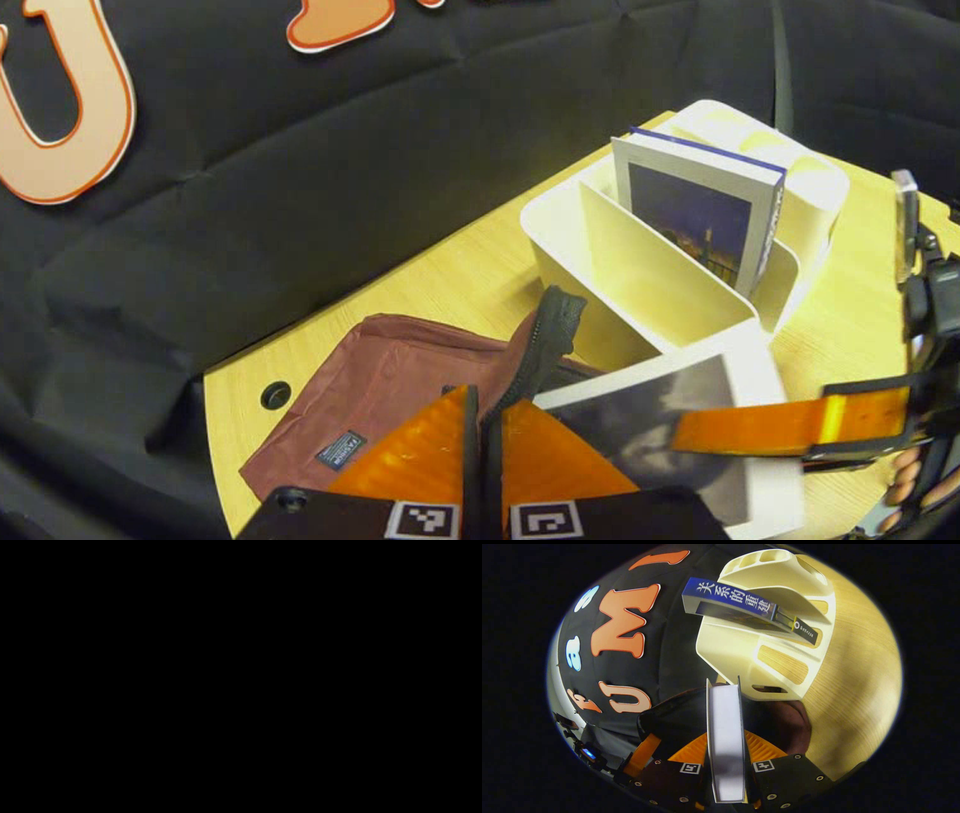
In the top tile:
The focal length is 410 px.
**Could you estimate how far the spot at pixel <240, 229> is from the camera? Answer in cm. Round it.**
46 cm

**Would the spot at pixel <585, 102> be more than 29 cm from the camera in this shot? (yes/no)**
yes

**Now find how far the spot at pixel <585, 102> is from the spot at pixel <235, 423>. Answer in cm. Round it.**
82 cm

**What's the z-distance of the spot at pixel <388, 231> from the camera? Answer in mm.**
587 mm

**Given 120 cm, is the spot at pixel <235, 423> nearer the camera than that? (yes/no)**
yes

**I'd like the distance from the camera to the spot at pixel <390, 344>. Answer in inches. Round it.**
21 in

